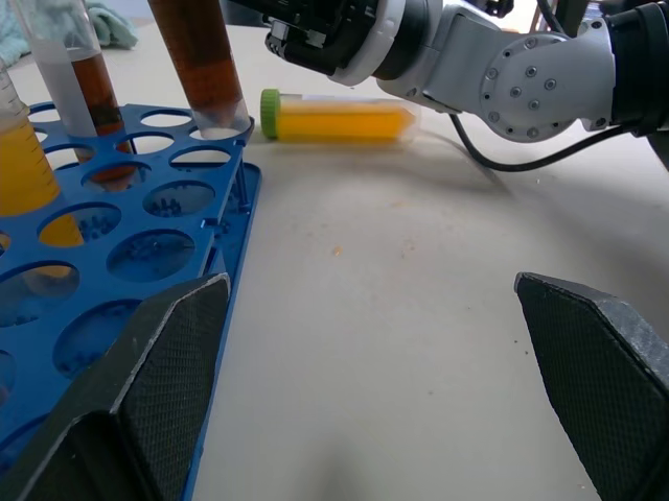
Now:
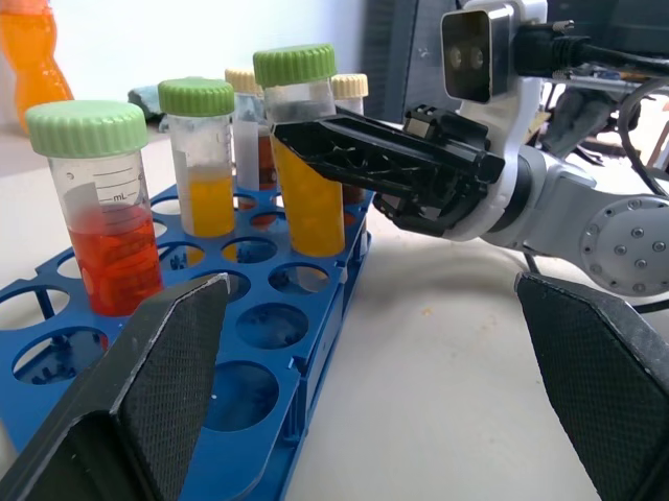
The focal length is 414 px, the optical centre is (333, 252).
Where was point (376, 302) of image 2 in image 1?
[276, 249]
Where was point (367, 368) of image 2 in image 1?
[277, 336]
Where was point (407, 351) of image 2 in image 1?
[320, 302]
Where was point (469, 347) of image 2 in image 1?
[389, 280]
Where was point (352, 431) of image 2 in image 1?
[270, 423]
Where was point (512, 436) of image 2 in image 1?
[451, 376]
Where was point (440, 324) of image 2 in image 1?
[353, 260]
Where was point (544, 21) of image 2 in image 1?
out of view
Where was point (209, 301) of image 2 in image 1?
on the gripper
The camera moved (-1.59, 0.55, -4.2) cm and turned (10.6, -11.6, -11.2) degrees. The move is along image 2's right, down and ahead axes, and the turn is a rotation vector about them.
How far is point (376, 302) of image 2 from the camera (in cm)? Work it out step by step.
Match in image 1: (276, 249)
Lens distortion: small
Without the rotation = (276, 249) rotated by (-10.6, 11.6, 11.2) degrees = (354, 323)
Disparity in x = 354 − 376 = -22 px
Pixels from centre = 354 − 333 = 21 px
Depth = (focal length × move right − pixels from centre × move ahead) / disparity = (414 × (-1.59) − 21 × (-4.2)) / (-22) = (-658.26 − (-88.2)) / (-22) = -570.06 / (-22) = 25.9 cm
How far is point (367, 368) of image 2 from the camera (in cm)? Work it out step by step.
Match in image 1: (277, 336)
Lens distortion: small
Without the rotation = (277, 336) rotated by (-10.6, 11.6, 11.2) degrees = (336, 413)
Disparity in y = 413 − 368 = 45 px
Pixels from centre = 413 − 252 = 161 px
Depth = (focal length × move down − pixels from centre × move ahead) / disparity = (414 × 0.55 − 161 × (-4.2)) / 45 = (227.7 − (-676.2)) / 45 = 903.9 / 45 = 20.1 cm
